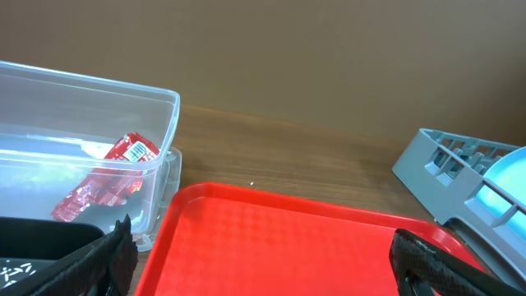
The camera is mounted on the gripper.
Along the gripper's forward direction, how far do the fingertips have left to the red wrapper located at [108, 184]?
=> 4.7in
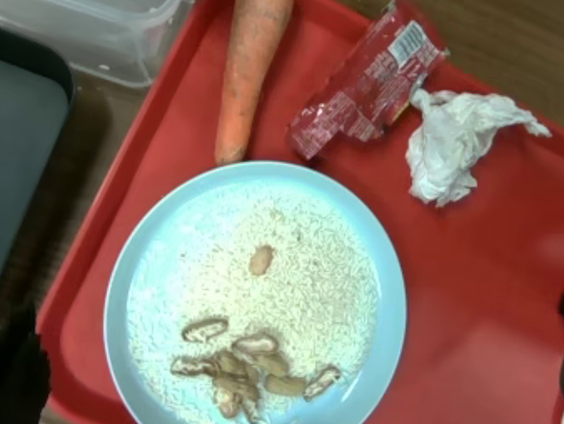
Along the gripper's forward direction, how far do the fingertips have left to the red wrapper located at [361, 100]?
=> 10.4in
